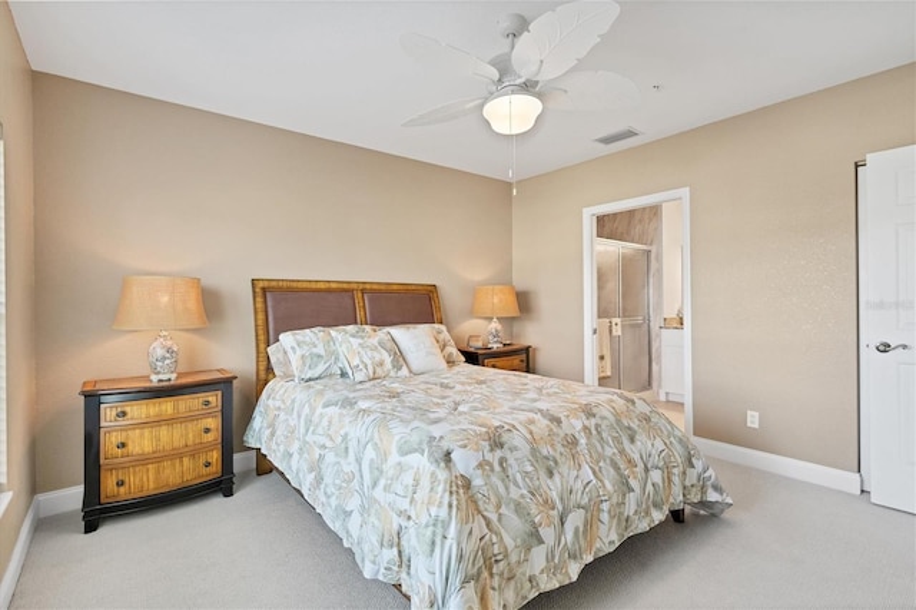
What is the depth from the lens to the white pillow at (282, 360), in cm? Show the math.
Opposite edges: (273, 342), (285, 379)
True span across the view ≈ 27.9 cm
Span in the image = √((285 − 273)² + (379 − 342)²) = 39 px
Focal length ≈ 450 px
Depth = focal length × true span / span in the image = 450 × 27.9 / 39 = 321.9 cm
